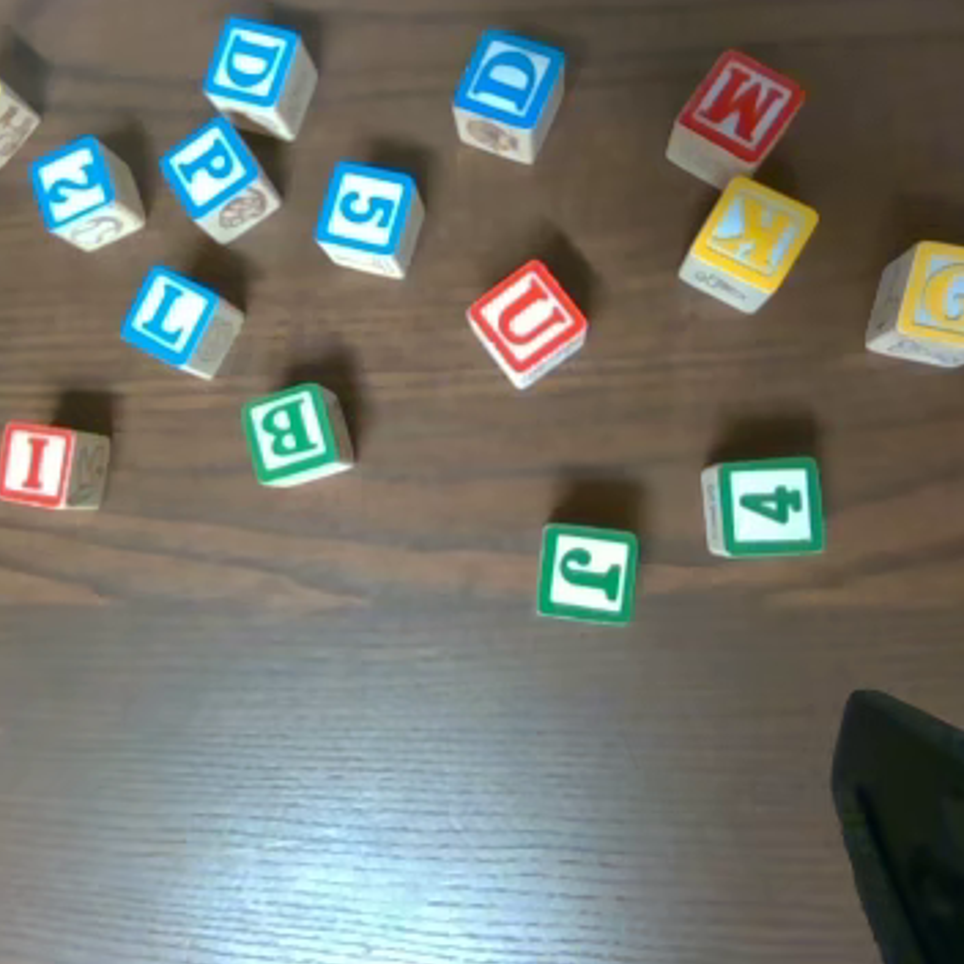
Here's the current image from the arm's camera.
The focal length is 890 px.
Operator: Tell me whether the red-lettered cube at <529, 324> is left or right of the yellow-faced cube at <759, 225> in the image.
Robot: left
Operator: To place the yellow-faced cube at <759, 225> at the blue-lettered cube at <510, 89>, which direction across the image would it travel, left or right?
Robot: left
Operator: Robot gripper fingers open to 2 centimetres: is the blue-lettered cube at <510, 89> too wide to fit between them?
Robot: yes
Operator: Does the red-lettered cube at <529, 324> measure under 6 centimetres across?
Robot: yes
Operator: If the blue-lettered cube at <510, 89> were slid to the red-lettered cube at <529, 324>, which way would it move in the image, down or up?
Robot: down
